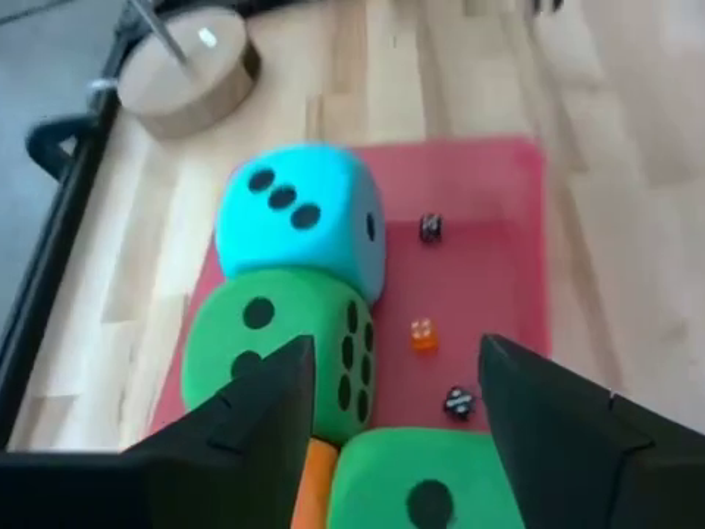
Query: What direction, left or right, puts the gripper in line with the green die at x=301, y=312?
Result: Looks like left.
Query: From the wrist camera, does the teal die at x=301, y=221 show up left or right of the gripper?
Result: For the teal die at x=301, y=221, it's left.
Query: What's the depth to the green die at x=301, y=312 in mm?
Result: 221 mm or so.
Query: How far is the teal die at x=301, y=221 beyond where the jaws currently end, along the gripper axis in mm?
Result: 143 mm more.
